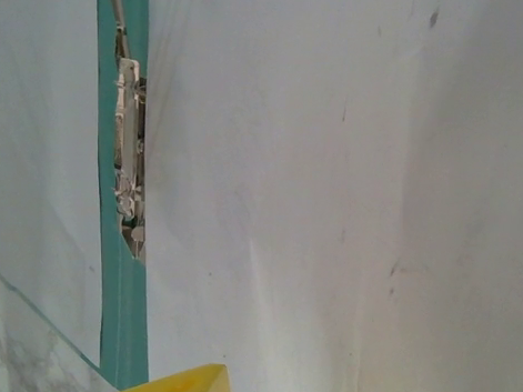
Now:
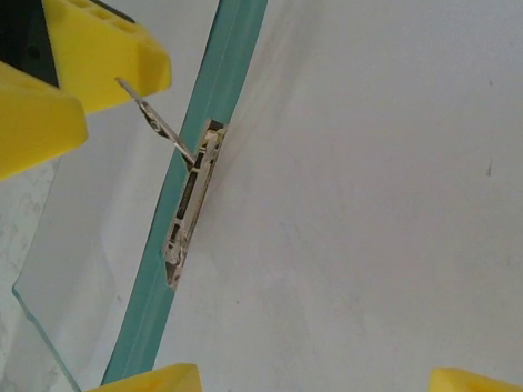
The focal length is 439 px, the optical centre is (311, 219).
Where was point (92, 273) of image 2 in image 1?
[56, 242]
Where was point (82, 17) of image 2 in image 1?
out of view
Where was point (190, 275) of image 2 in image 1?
[155, 251]
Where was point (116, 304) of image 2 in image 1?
[89, 274]
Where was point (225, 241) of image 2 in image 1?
[181, 214]
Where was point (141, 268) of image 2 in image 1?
[103, 238]
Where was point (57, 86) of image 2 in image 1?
out of view
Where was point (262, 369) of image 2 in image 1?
[247, 341]
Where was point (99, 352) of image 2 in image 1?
[88, 319]
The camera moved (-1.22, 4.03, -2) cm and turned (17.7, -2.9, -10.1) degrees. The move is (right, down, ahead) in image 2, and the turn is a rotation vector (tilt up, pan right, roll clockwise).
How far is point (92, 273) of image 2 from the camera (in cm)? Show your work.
Same point in image 1: (56, 242)
Lens distortion: small
Corrected for the turn = (56, 242) rotated by (-17.7, 2.9, 10.1) degrees = (61, 335)
Parallax in y = 335 − 273 = 62 px
Pixels from centre = 335 − 219 = 116 px
Depth = (focal length × move down − pixels from centre × move ahead) / parallax = (439 × 4.03 − 116 × (-2)) / 62 = (1769.17 − (-232)) / 62 = 2001.17 / 62 = 32.3 cm
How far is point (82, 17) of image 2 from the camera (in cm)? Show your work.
Same point in image 1: out of view, so can't triangulate
Depth ≈ 18.9 cm
